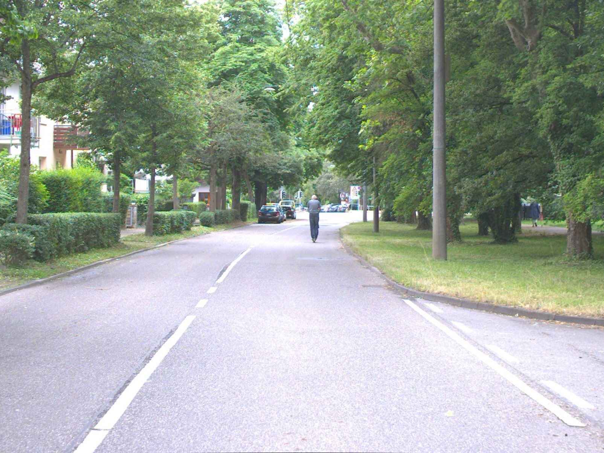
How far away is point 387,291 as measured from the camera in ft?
74.5

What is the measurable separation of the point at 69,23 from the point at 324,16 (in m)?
41.7

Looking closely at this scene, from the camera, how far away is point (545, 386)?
11.1 meters

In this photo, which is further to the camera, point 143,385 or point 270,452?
point 143,385

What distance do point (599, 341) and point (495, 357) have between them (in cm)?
233

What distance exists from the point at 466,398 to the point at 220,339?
4.86 metres

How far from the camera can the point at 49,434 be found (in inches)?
333

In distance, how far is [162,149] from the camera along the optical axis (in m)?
49.3

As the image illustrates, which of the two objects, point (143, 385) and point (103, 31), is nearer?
point (143, 385)

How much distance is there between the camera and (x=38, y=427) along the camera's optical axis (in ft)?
28.7

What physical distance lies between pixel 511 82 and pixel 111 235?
480 inches

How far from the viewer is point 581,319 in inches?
672

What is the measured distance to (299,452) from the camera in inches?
314

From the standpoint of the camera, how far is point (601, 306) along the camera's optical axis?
17.6 m

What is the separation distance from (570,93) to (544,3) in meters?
2.08

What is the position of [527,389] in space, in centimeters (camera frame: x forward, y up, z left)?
(1084, -135, -189)

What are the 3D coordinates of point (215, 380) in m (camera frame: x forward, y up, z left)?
(11.39, -1.35, 0.76)

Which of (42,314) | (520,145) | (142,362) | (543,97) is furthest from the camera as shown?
(520,145)

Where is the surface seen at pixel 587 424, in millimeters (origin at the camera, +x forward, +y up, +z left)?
(9081, -1379, -1998)

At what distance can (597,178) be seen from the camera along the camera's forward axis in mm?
28008

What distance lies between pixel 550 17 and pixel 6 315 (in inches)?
702

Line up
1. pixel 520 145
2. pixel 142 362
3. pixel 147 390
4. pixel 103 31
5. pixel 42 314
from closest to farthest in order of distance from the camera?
pixel 147 390 → pixel 142 362 → pixel 42 314 → pixel 103 31 → pixel 520 145

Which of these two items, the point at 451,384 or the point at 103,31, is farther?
the point at 103,31
